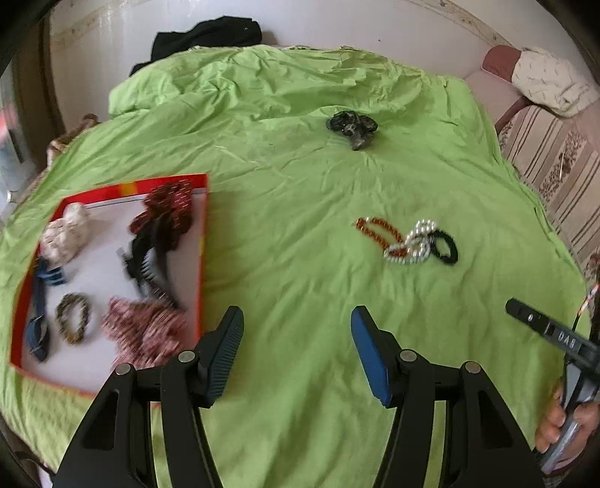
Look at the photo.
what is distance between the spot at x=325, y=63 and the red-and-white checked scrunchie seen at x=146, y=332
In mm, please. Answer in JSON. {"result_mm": 587}
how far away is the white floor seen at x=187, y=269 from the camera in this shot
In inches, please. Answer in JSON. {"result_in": 8.3}
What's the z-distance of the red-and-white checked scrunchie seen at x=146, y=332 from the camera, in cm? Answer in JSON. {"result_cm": 13.9}
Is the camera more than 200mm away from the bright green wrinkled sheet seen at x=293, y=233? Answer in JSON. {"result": true}
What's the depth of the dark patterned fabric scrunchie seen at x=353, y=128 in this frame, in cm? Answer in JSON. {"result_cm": 37.7}
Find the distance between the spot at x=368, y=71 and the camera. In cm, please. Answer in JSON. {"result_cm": 41.1}
